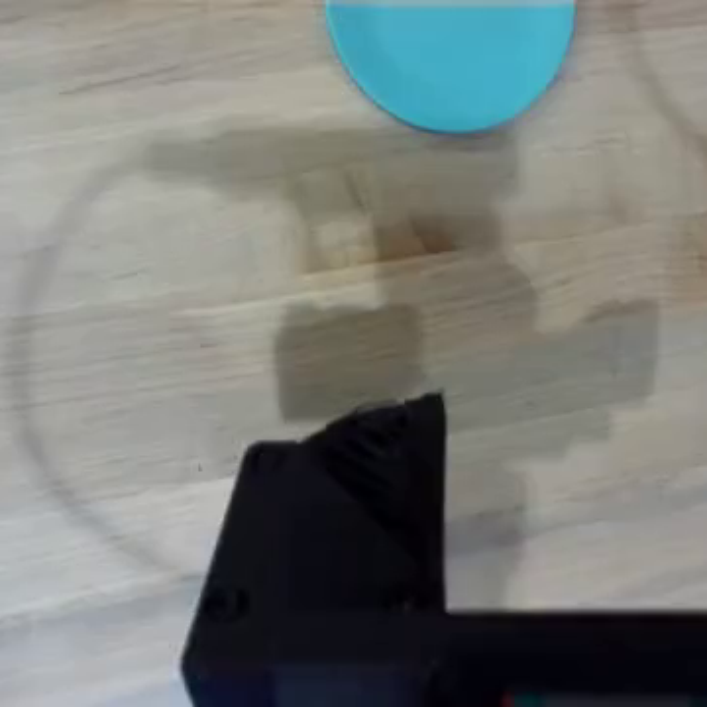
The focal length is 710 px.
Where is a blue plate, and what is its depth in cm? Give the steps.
Position in the image: (454, 59)
Opposite edges: (346, 66), (558, 66)
Size in the image = 558 − 346 = 212 px
Real size ≈ 9.8 cm
Depth = focal length × real size ÷ size in the image = 710 × 9.8 ÷ 212 = 32.8 cm
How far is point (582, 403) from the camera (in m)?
0.375
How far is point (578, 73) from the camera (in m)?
0.346
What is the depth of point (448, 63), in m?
0.328
